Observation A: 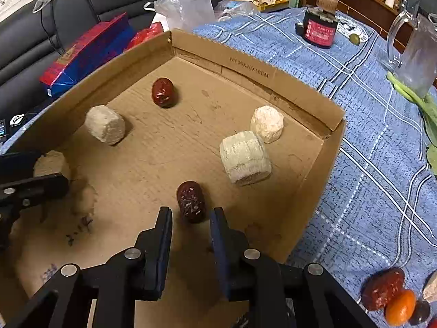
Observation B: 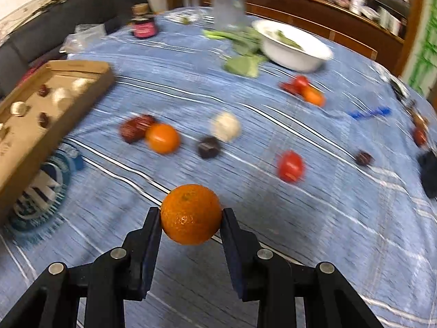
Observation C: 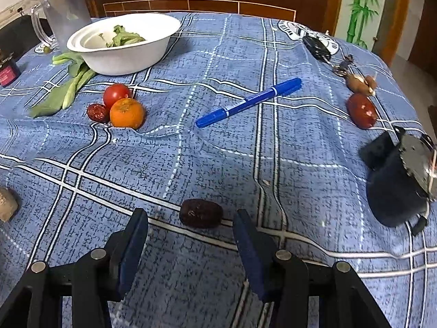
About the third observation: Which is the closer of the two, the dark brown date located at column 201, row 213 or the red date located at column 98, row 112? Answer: dark brown date
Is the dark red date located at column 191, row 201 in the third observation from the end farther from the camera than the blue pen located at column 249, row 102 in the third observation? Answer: Nope
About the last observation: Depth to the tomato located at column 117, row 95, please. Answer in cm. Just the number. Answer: 19.2
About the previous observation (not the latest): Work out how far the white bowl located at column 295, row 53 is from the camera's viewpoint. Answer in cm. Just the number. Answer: 27.7
